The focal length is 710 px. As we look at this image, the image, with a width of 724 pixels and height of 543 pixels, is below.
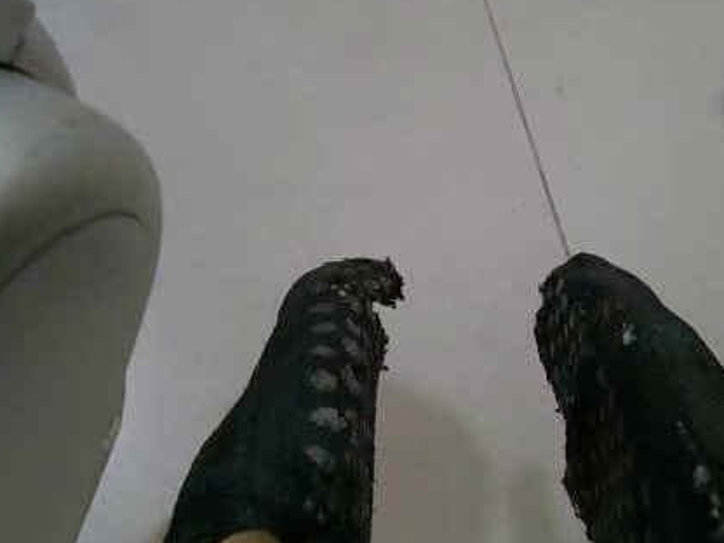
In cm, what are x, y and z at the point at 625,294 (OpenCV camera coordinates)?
(3.0, 0.3, 7.9)

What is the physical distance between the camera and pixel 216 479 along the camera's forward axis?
0.062 metres

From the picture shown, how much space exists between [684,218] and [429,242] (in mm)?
153

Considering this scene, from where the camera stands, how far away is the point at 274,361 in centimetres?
7.2

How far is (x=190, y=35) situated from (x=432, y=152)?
6.09 inches

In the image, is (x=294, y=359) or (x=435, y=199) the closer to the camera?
(x=294, y=359)

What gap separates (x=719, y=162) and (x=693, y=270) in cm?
7.5

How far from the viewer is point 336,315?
7.7cm

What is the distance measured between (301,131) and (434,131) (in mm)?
75

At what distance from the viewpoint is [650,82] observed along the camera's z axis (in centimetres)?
42.3

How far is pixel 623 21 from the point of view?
0.437 meters

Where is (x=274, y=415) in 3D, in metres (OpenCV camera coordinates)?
(-0.008, 0.013, 0.065)

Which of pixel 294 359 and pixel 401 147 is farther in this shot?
pixel 401 147

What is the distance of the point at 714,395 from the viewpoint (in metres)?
0.064

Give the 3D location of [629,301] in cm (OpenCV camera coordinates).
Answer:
(3.0, 0.3, 7.7)

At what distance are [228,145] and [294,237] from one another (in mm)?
64

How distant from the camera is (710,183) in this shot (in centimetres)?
40.4

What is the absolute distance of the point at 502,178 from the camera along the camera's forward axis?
39.3 cm

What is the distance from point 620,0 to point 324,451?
0.460 m

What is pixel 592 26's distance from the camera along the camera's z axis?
1.423ft

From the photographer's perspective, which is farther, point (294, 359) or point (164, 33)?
point (164, 33)
